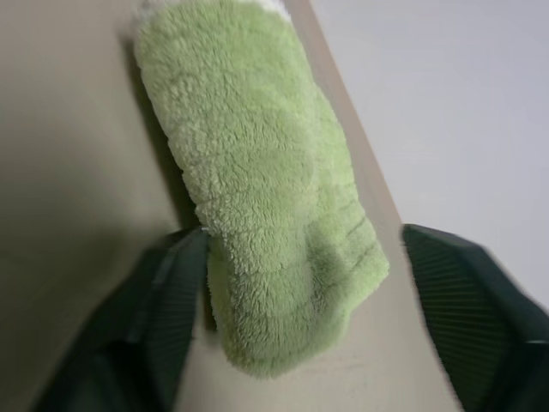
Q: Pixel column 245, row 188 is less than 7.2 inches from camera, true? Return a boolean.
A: True
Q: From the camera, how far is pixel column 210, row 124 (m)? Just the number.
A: 0.099
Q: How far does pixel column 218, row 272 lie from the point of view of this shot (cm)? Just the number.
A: 10.2
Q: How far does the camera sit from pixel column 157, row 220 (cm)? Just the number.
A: 10.2
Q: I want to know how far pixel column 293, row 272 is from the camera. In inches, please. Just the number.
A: 4.3
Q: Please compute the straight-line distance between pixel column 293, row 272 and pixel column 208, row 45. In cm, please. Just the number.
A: 7.4
